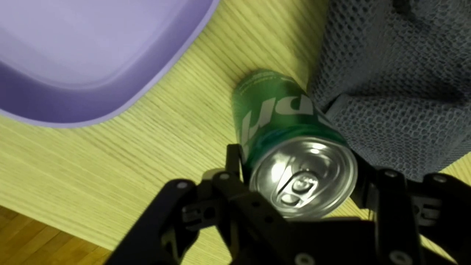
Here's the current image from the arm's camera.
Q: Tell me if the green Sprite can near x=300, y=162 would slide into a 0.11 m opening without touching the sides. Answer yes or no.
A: Yes.
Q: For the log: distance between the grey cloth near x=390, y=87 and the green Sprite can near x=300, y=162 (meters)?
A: About 0.139 m.
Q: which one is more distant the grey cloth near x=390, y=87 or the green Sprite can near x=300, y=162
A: The grey cloth.
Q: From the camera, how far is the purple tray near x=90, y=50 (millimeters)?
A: About 186 mm.
